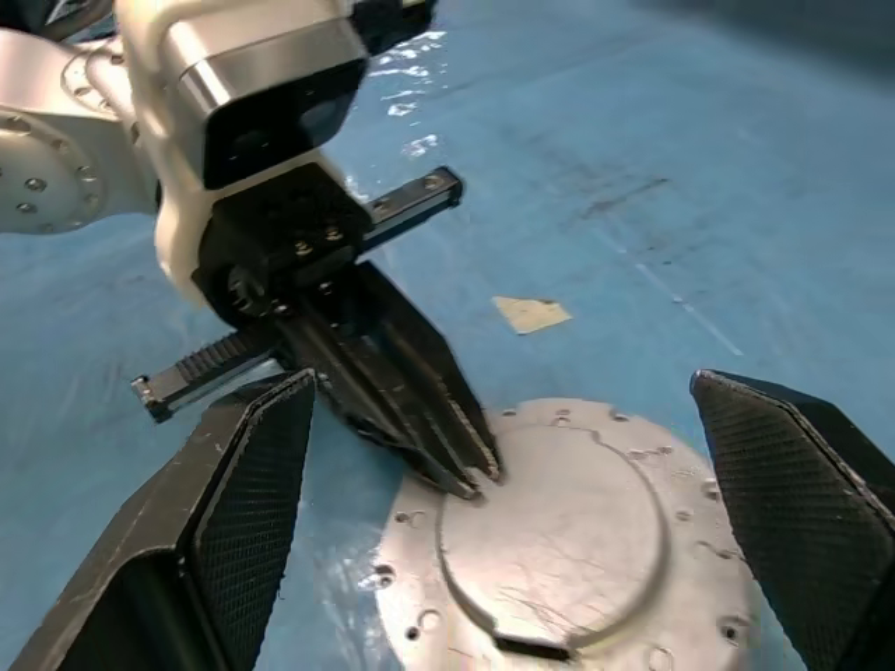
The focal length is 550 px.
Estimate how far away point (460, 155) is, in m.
0.360
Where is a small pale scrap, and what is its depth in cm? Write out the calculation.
Pixel: (529, 315)
Endpoints: (504, 314), (570, 319)
Size in pixels = sqrt((570 - 504)^2 + (319 - 314)^2) = 66 px
Actual size ≈ 3.0 cm
Distance = focal length * actual size / size in pixels = 550 * 3.0 / 66 = 25.0 cm
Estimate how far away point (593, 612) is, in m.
0.123
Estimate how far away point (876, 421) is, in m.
0.195
